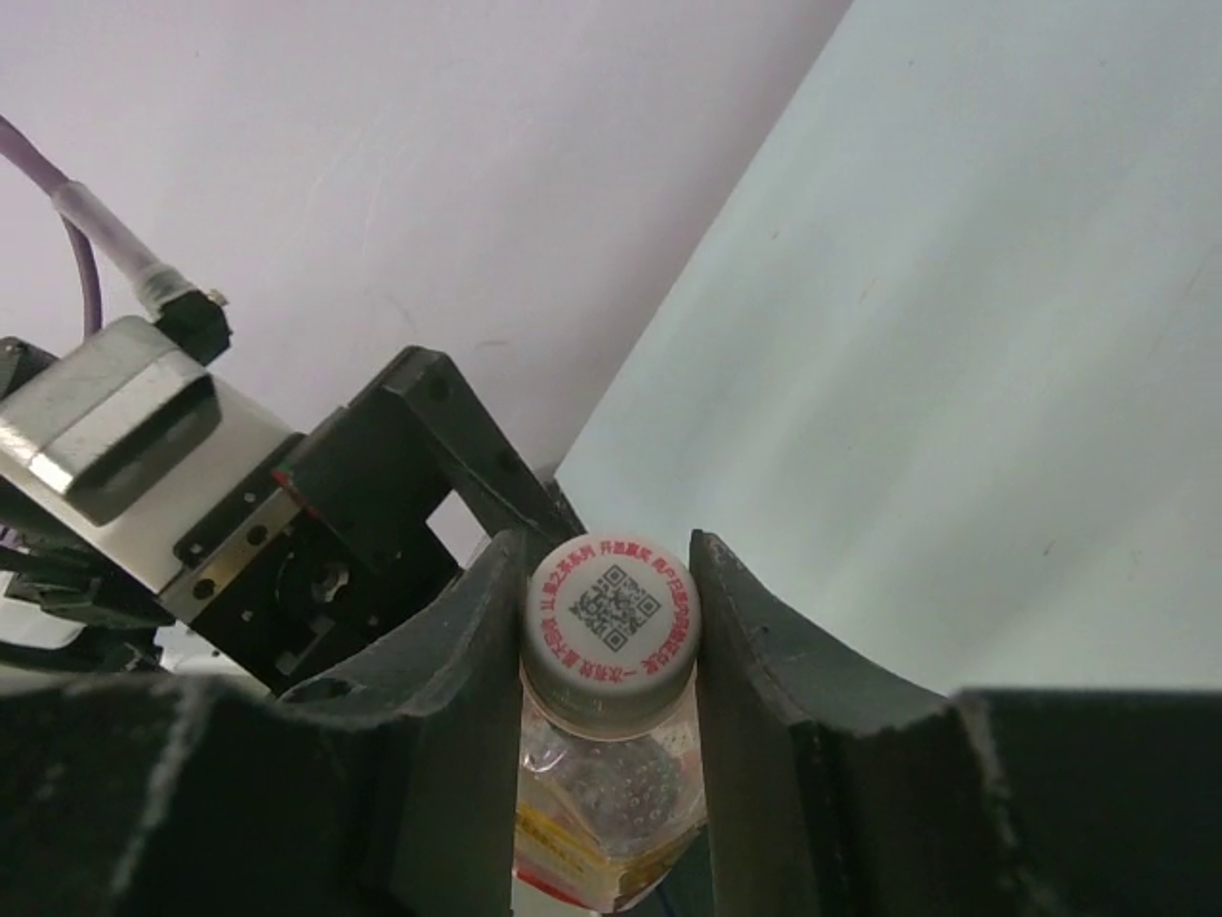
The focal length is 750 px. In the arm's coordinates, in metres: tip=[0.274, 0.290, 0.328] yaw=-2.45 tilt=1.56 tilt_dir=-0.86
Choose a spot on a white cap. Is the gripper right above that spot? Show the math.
White cap: pixel (611, 612)
Where the gripper would land: (1183, 798)
Gap right in the picture ≈ 0.013 m, after correcting for the viewing angle (in raw pixels, the point is left of the landing spot)
Gap up in the picture ≈ -0.022 m, after correcting for the viewing angle (in raw pixels, the point is above the landing spot)
Picture right, in the arm's axes = (cos(yaw), sin(yaw)) = (cos(-2.45), sin(-2.45)) = (-0.770, -0.638)
Picture up, in the arm's axes = (-sin(yaw), cos(yaw)) = (0.638, -0.770)
Move = gap right * picture right + gap up * picture up = 0.013 * (-0.770, -0.638) + (-0.022) * (0.638, -0.770) = (-0.024, 0.009) m
Goal = tip + move = (0.274, 0.290) + (-0.024, 0.009) = (0.250, 0.299) m
Distance to move = sqrt((-0.024)^2 + 0.009^2) = 0.026 m
Lined up (within 0.02 m)? 0.026 >= 0.02, so no
